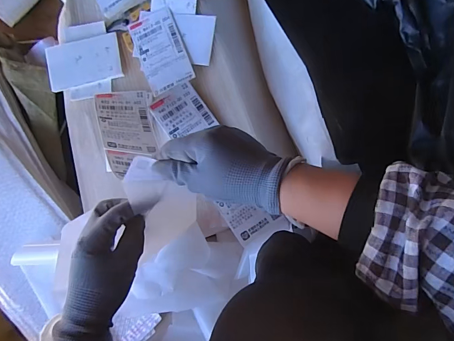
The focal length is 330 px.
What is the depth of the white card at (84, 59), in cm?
56.9
